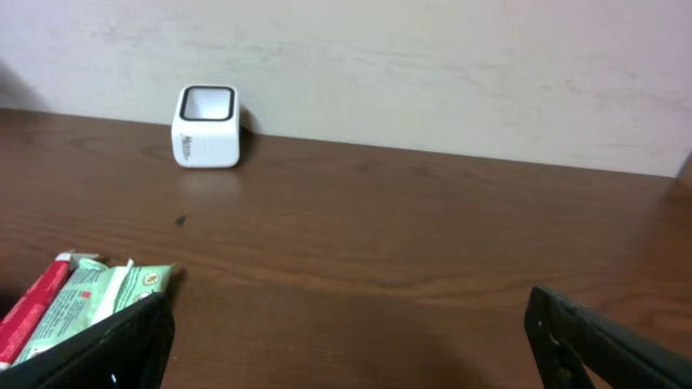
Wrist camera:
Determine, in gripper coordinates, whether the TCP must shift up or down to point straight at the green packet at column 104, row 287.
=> down
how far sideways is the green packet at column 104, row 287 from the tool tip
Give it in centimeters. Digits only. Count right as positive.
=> -18.5
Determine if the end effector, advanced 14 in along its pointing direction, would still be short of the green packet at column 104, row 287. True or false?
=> false
